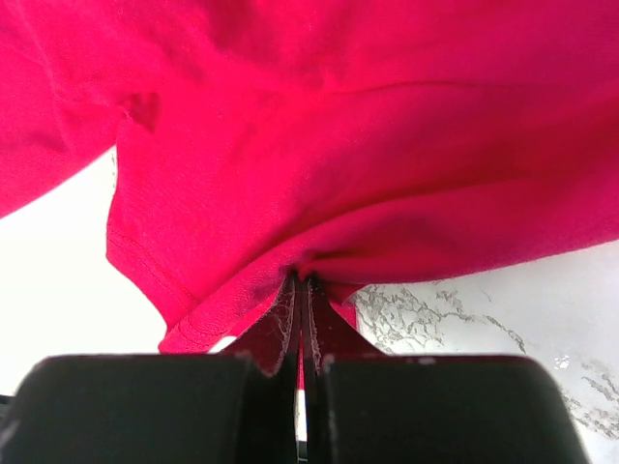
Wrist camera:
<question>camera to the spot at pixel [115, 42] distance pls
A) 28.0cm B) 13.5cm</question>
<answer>B) 13.5cm</answer>
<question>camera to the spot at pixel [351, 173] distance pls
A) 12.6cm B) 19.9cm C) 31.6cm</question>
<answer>A) 12.6cm</answer>
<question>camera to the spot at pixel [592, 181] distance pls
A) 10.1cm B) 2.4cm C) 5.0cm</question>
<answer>A) 10.1cm</answer>
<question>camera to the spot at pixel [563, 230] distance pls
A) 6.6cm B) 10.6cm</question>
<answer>B) 10.6cm</answer>
